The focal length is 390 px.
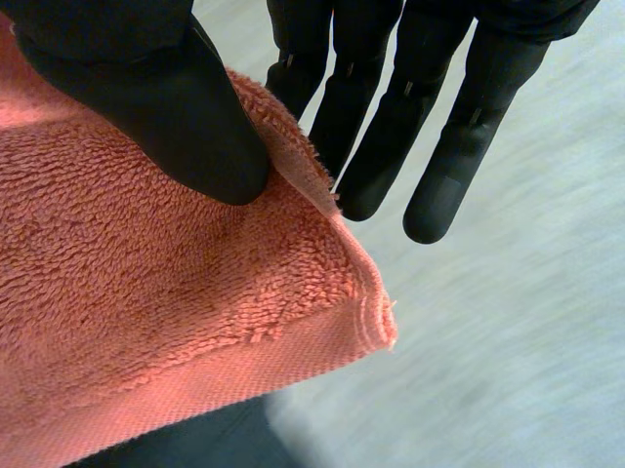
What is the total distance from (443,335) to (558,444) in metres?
0.233

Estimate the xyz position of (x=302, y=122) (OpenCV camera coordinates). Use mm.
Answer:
(-10, -159, 562)

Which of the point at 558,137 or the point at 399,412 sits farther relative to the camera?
the point at 399,412

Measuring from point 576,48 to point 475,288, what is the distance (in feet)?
1.130

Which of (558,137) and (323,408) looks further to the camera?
(323,408)

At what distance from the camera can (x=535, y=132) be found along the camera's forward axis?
0.517 meters

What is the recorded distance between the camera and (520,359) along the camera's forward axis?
558mm

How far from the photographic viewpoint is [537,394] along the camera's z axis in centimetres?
56.1

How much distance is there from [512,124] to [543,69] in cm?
7.8

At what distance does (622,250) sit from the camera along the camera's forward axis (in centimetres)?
51.8

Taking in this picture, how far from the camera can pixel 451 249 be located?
554 millimetres

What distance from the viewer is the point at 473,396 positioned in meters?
0.576

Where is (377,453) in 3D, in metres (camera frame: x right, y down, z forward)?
(0.110, 0.359, 0.613)

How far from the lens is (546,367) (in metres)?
0.554

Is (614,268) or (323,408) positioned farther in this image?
(323,408)

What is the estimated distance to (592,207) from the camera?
517mm

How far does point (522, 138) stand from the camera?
1.706 feet

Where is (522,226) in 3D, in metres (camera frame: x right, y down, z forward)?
(0.299, -0.006, 0.535)

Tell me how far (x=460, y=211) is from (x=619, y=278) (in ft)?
0.764

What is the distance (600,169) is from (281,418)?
23.01 inches

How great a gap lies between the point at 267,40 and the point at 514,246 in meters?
0.460
